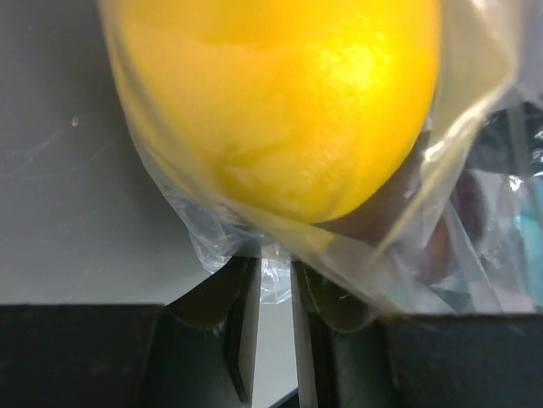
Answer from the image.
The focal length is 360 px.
Q: How far back from the lens is point (x=275, y=30)?
A: 4 cm
B: 7 cm
C: 2 cm
D: 1 cm
A: B
Q: How far back from the lens is point (x=14, y=151)?
A: 4 cm
B: 9 cm
A: B
Q: How far back from the lens is point (x=117, y=278)?
A: 13 cm
B: 24 cm
C: 7 cm
A: A
Q: How far back from the lens is point (x=239, y=358)?
A: 16 cm
B: 7 cm
A: B
Q: How far back from the lens is point (x=326, y=319)?
A: 7 cm
B: 3 cm
A: A
Q: How far back from the lens is point (x=37, y=245)?
A: 11 cm
B: 16 cm
A: A
